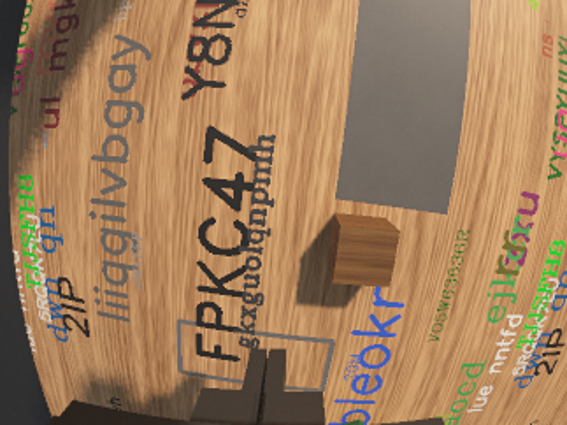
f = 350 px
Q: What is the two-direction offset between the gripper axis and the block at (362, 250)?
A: Right by 4.0 centimetres and up by 2.4 centimetres
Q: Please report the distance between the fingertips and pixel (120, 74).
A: Roughly 16.7 centimetres
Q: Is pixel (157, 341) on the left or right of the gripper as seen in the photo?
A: Left
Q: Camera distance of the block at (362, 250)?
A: Roughly 16.0 centimetres
